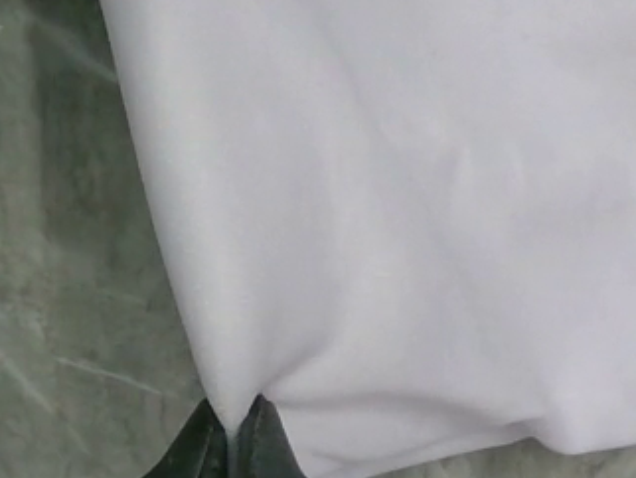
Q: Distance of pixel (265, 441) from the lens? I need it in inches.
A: 4.5 inches
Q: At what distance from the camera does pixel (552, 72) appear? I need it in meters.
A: 0.237 meters
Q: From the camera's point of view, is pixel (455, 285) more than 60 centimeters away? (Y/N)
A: N
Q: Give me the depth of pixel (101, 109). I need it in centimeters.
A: 21.4 centimeters
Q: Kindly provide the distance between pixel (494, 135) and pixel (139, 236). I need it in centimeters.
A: 10.6 centimeters
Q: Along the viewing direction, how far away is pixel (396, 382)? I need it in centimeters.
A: 21.3 centimeters
